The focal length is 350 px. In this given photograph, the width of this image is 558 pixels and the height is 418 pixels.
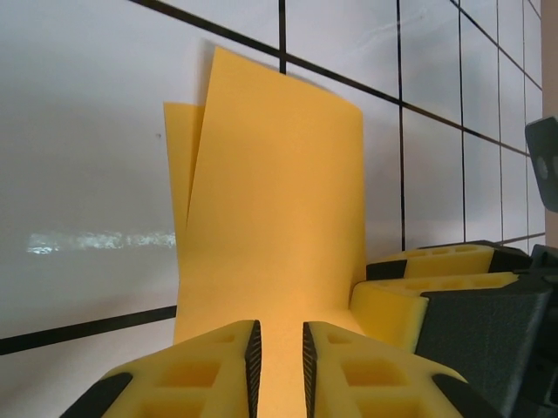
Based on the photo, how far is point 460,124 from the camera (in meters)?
0.279

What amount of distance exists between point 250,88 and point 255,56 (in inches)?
0.57

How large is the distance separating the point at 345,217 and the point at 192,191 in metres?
0.083

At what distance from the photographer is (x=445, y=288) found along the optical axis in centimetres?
13.0

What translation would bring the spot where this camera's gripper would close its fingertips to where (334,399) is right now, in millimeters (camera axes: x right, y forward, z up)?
(8, -38, 3)

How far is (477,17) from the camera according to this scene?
1.015ft

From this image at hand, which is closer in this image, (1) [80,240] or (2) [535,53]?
(1) [80,240]

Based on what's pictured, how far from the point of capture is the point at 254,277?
135 millimetres

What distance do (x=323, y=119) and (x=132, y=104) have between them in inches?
3.42

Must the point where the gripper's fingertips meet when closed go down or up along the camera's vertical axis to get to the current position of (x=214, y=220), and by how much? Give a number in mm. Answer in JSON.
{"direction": "up", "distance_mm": 31}

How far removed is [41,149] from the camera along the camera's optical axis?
90 mm

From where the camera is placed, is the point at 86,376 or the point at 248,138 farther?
the point at 248,138

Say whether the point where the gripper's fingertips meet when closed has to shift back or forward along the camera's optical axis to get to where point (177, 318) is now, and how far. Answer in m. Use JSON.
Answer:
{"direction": "forward", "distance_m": 0.020}

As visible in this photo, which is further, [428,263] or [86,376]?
[428,263]

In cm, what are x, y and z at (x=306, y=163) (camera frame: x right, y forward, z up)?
(1.3, 15.4, 2.1)

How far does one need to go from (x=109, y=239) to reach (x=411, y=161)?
7.32 inches

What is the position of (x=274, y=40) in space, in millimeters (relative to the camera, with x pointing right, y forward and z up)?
(-1, 145, 72)

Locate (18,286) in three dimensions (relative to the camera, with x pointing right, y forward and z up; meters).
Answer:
(-0.065, 0.086, -0.019)

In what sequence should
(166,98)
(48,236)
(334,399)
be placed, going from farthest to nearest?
(166,98)
(48,236)
(334,399)

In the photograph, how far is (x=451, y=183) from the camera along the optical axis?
263 millimetres

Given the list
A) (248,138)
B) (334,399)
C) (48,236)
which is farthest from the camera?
(248,138)

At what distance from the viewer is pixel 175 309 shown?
0.374ft

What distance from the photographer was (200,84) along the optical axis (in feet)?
0.398

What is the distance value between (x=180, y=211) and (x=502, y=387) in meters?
0.125

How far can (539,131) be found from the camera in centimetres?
15.1

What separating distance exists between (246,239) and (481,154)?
27.2cm

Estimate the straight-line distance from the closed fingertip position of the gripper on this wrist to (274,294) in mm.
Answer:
48
